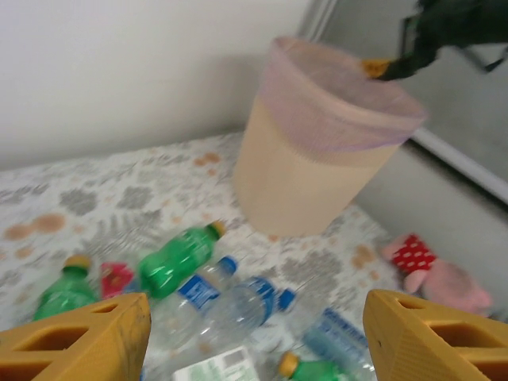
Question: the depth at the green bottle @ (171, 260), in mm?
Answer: around 438 mm

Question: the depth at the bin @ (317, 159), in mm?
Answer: around 472 mm

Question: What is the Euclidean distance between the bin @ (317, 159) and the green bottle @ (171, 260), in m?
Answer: around 0.260 m

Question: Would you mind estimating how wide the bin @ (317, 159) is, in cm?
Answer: around 24.3 cm

